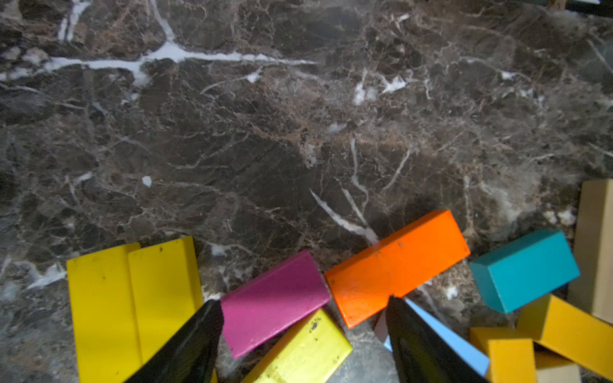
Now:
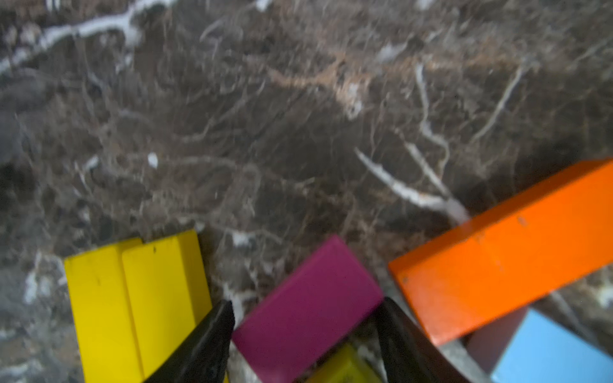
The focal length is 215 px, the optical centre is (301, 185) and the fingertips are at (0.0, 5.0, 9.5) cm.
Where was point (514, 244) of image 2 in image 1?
[397, 258]
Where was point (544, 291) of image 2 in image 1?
[412, 288]
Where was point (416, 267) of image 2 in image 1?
[340, 274]
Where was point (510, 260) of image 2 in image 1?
[395, 268]
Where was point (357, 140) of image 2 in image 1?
[311, 183]
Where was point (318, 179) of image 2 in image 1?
[282, 208]
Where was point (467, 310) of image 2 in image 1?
[370, 302]
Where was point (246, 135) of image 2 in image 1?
[231, 170]
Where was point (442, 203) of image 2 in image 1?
[363, 230]
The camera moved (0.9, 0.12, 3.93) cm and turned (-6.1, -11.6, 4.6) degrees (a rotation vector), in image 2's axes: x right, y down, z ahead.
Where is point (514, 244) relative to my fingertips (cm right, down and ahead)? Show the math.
Same point in image 1: (397, 258)
Lens distortion: small
Without the rotation = (397, 258) rotated by (6.1, 11.6, -4.6) degrees = (457, 230)
Parallax in x = 457 - 514 = -57 px
Pixels from centre = 457 - 301 = 156 px
Depth = (focal length × move right - pixels from centre × move ahead) / parallax = (215 × 0.9 - 156 × 3.93) / (-57) = (193.5 - 613.08) / (-57) = -419.58 / (-57) = 7.4 cm
Right of the camera = (x - centre x) × depth / focal length = (514 - 301) × 7.4 / 215 = 7.3 cm
Down from the camera = (y - centre y) × depth / focal length = (244 - 185) × 7.4 / 215 = 2.0 cm
From the fingertips = (right, down, depth) - fingertips = (7.3, 2.0, 7.4) - (0.0, 5.0, 9.5) = (7.3, -3.0, -2.1) cm
Between the fingers? no
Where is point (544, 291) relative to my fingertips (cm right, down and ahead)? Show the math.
Same point in image 1: (412, 288)
Lens distortion: small
Without the rotation = (412, 288) rotated by (6.1, 11.6, -4.6) degrees = (476, 262)
Parallax in x = 476 - 544 = -68 px
Pixels from centre = 476 - 301 = 175 px
Depth = (focal length × move right - pixels from centre × move ahead) / parallax = (215 × 0.9 - 175 × 3.93) / (-68) = (193.5 - 687.75) / (-68) = -494.25 / (-68) = 7.3 cm
Right of the camera ≈ 8.3 cm
Down from the camera ≈ 3.3 cm
From the fingertips = (right, down, depth) - fingertips = (8.3, 3.3, 7.3) - (0.0, 5.0, 9.5) = (8.3, -1.7, -2.2) cm
Between the fingers? no
